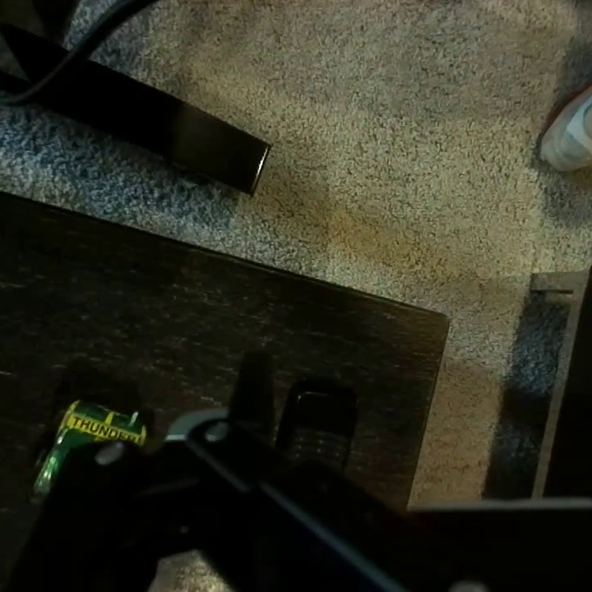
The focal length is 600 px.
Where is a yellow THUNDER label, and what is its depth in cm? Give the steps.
Location: (80, 424)
Edges: (67, 421), (143, 442)
Size in pixels = √((143 - 67)² + (442 - 421)²) = 79 px
Real size ≈ 5.3 cm
Distance = focal length × real size / size in pixels = 600 × 5.3 / 79 = 40.3 cm
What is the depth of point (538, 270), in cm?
101.5
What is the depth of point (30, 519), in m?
0.43
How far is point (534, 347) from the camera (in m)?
1.01
